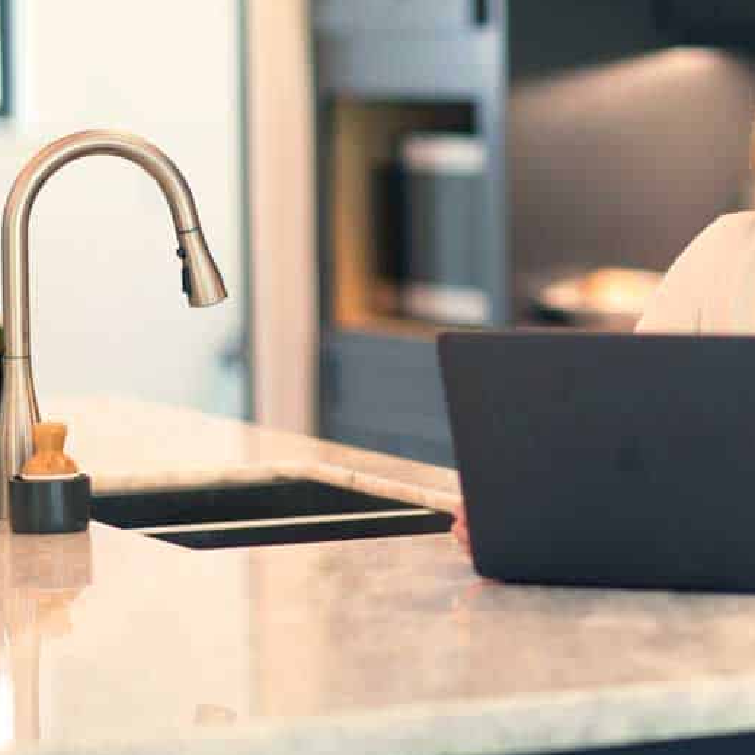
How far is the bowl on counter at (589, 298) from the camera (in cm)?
525.0
